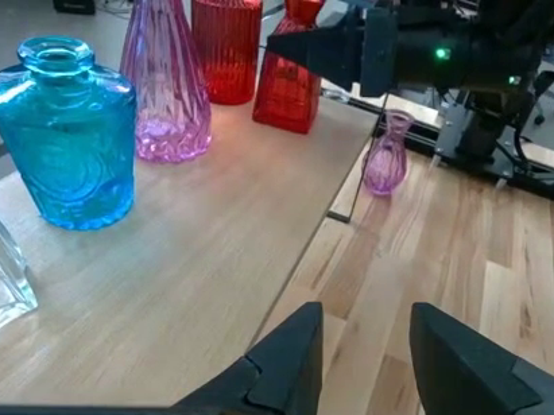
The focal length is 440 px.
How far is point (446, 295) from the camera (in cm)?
49.0
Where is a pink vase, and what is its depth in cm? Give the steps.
Pixel: (386, 170)
Opposite edges: (379, 195), (400, 111)
Size in pixels = sqrt((400 - 379)^2 + (195 - 111)^2) = 87 px
Physical size: about 11.2 cm
Depth = focal length * physical size / size in pixels = 440 * 11.2 / 87 = 56.6 cm
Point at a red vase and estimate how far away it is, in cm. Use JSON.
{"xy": [236, 49], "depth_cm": 37.4}
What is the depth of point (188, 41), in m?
0.293
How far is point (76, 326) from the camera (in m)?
0.215
